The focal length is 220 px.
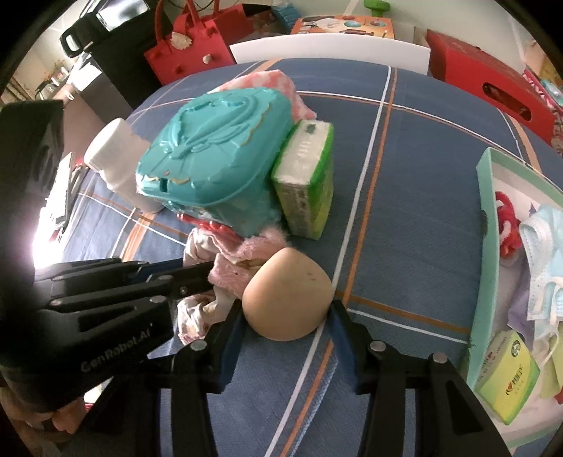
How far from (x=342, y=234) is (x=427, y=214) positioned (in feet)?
0.22

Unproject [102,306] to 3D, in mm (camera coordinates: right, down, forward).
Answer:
(-76, 24, 64)

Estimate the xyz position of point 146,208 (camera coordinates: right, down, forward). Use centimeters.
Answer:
(-14.1, -4.0, 18.6)

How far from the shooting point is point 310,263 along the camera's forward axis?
0.11 m

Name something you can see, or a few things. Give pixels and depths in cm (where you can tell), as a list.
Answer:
- beige foam dome (288, 292): 10.1 cm
- green tissue pack (305, 182): 9.0 cm
- teal case (218, 147): 8.3 cm
- cloth (229, 281): 11.7 cm
- green-rimmed tray (487, 217)

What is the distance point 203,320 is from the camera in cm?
12.2

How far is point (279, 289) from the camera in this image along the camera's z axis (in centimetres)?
10.0

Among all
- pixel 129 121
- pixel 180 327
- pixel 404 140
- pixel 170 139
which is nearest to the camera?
pixel 170 139

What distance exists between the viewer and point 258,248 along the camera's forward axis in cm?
11.5

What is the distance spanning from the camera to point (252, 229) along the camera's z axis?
0.11 m

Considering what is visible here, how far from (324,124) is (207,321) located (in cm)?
13.2

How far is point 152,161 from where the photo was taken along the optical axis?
0.305ft

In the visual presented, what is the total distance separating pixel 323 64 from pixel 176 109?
244 millimetres

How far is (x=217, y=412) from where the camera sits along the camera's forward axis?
4.51 inches

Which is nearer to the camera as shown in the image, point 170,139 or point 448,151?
point 170,139

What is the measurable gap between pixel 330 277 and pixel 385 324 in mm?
46

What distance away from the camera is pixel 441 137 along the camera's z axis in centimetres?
15.1

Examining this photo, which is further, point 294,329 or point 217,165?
point 294,329
